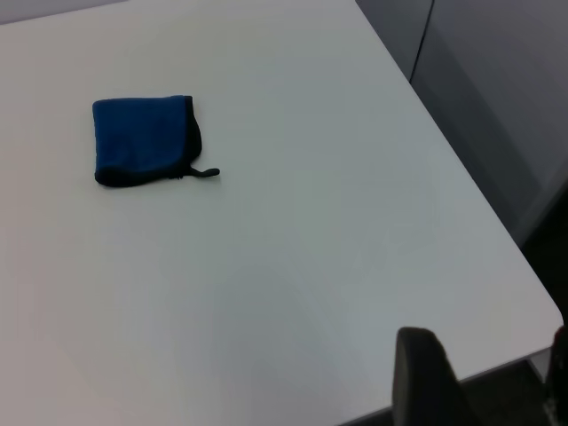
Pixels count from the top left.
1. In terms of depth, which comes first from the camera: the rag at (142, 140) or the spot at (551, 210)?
The rag at (142, 140) is closest.
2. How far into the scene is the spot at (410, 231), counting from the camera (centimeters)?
It's 55 cm away.
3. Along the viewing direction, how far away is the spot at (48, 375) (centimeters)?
Somewhere near 46 cm.
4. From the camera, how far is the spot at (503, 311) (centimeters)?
50 cm or so.
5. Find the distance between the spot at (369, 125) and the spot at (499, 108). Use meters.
Estimated: 0.22 m.
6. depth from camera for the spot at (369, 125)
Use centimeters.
Close to 63 cm.
